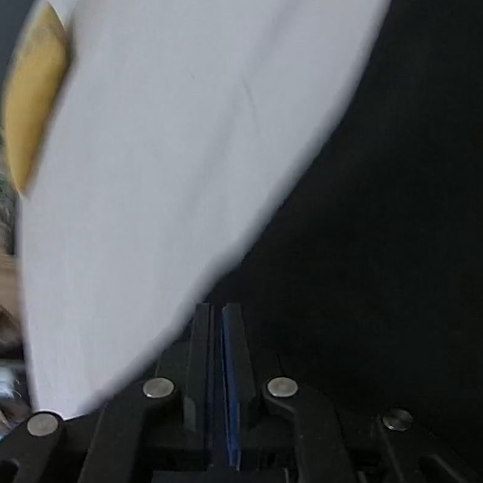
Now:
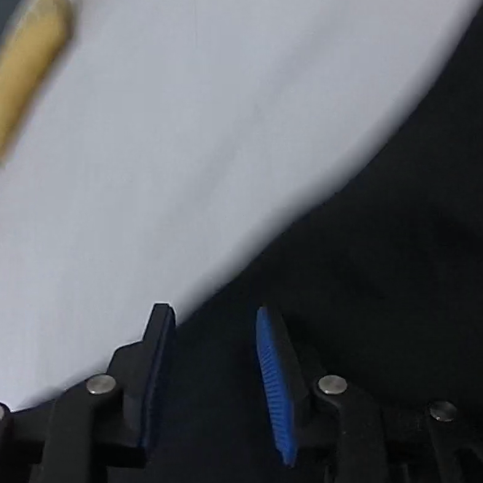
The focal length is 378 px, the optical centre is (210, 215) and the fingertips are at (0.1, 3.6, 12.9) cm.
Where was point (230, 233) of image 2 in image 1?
[239, 214]
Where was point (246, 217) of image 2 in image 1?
[251, 195]
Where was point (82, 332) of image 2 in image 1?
[120, 340]
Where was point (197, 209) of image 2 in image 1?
[207, 196]
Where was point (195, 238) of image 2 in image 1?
[208, 225]
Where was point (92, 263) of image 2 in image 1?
[122, 268]
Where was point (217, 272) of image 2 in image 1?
[223, 260]
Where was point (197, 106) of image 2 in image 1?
[193, 97]
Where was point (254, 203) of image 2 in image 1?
[256, 180]
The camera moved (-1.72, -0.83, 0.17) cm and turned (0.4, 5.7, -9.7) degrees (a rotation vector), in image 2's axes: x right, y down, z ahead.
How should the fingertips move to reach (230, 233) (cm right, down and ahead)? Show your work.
Match in image 1: (239, 214)
Lens distortion: small
With the camera's turn undone = (239, 214) rotated by (-0.4, -5.7, 9.7) degrees = (201, 218)
Parallax in x = 201 - 230 = -29 px
Pixels from centre = 201 - 210 = -9 px
Depth = (focal length * move right - pixels from centre * move ahead) / parallax = (378 * (-1.72) - (-9) * 0.17) / (-29) = (-650.16 - (-1.53)) / (-29) = -648.63 / (-29) = 22.4 cm
Right of the camera = (x - centre x) * depth / focal length = (230 - 210) * 22.4 / 378 = 1.2 cm
Down from the camera = (y - centre y) * depth / focal length = (233 - 215) * 22.4 / 378 = 1.1 cm
From the fingertips = (right, down, depth) - fingertips = (1.2, 1.1, 22.4) - (0.1, 3.6, 12.9) = (1.1, -2.5, 9.5) cm
If I closed now, would that point be between the fingertips? no
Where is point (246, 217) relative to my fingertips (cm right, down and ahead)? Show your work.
Match in image 1: (251, 195)
Lens distortion: small
With the camera's turn undone = (251, 195) rotated by (-0.4, -5.7, 9.7) degrees = (216, 202)
Parallax in x = 216 - 246 = -30 px
Pixels from centre = 216 - 210 = 6 px
Depth = (focal length * move right - pixels from centre * move ahead) / parallax = (378 * (-1.72) - 6 * 0.17) / (-30) = (-650.16 - 1.02) / (-30) = -651.18 / (-30) = 21.7 cm
Right of the camera = (x - centre x) * depth / focal length = (246 - 210) * 21.7 / 378 = 2.1 cm
Down from the camera = (y - centre y) * depth / focal length = (217 - 215) * 21.7 / 378 = 0.1 cm
From the fingertips = (right, down, depth) - fingertips = (2.1, 0.1, 21.7) - (0.1, 3.6, 12.9) = (2.0, -3.5, 8.8) cm
If I closed now, would that point be between the fingertips? no
